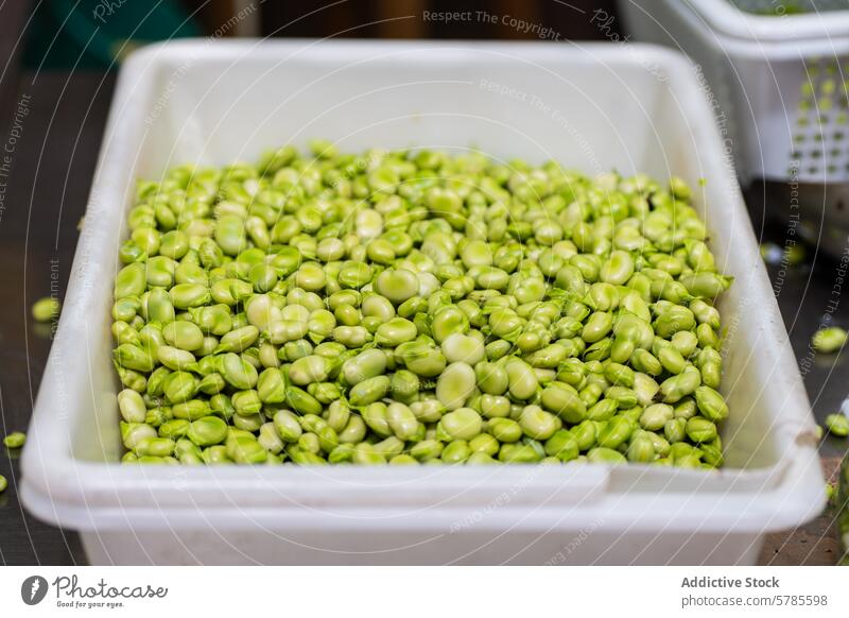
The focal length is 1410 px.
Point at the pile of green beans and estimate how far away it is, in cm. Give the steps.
Location: (417, 315)
Edges: (116, 307), (718, 324)
Size in pixels = √((718 - 116)² + (324 - 307)²) = 602 px
Real size ≈ 31.1 cm
Depth = focal length × real size / size in pixels = 1410 × 31.1 / 602 = 72.8 cm
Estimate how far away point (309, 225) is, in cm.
80.6
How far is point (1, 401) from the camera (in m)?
0.786
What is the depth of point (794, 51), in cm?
82.9
